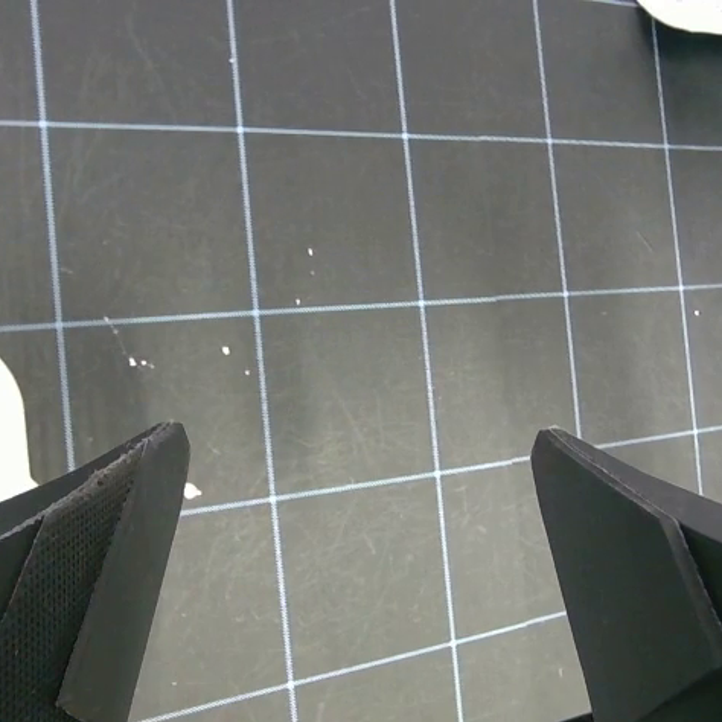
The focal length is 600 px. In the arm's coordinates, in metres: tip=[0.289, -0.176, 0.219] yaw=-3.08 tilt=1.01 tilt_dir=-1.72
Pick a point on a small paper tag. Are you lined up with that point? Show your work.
Small paper tag: at (698, 22)
Where the gripper would land if lowered straight down: (251, 433)
Offset right in the picture ≈ 0.291 m
Offset up in the picture ≈ 0.282 m
Picture right, in the arm's axes = (cos(yaw), sin(yaw)) = (cos(-3.08), sin(-3.08)) = (-0.998, -0.062)
Picture up, in the arm's axes = (-sin(yaw), cos(yaw)) = (0.062, -0.998)
Move = offset right * picture right + offset up * picture up = 0.291 * (-0.998, -0.062) + 0.282 * (0.062, -0.998) = (-0.273, -0.299) m
Target = tip + move = (0.289, -0.176) + (-0.273, -0.299) = (0.016, -0.475) m
Length of the move = sqrt((-0.273)^2 + (-0.299)^2) = 0.405 m
Lined up (within 0.02 m)? 0.405 >= 0.02, so no
